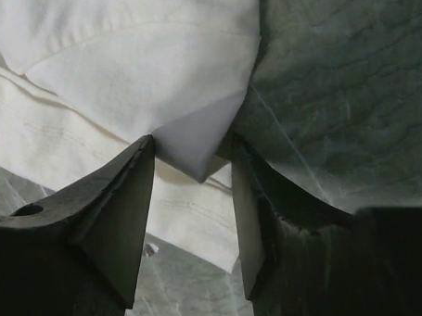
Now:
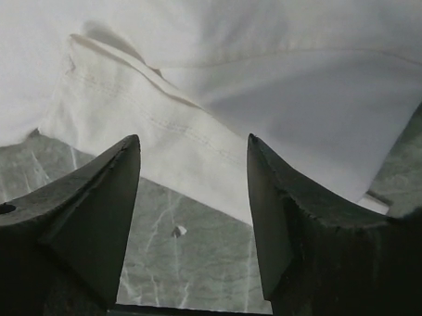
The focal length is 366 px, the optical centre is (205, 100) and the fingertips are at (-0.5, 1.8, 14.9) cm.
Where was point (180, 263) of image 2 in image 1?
[163, 282]
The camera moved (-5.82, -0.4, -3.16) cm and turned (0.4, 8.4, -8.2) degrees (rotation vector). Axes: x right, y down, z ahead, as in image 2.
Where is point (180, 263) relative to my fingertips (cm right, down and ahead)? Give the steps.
Same point in image 1: (163, 282)
Lens distortion: small
Corrected for the turn = (163, 282) rotated by (-0.4, -8.4, 8.2) degrees = (80, 279)
Shift in x = 80 - 180 = -100 px
Pixels from centre = 80 - 205 = -125 px
Depth = (focal length × move right - pixels from centre × move ahead) / shift = (366 × (-5.82) - (-125) × (-3.16)) / (-100) = (-2130.12 - 395) / (-100) = -2525.12 / (-100) = 25.3 cm
Right of the camera ≈ -1.7 cm
Down from the camera ≈ 11.4 cm
Offset = (right, down, depth) - fingertips = (-1.7, 11.4, 25.3) - (-0.5, 1.8, 14.9) = (-1.2, 9.6, 10.4) cm
Between the fingers? no
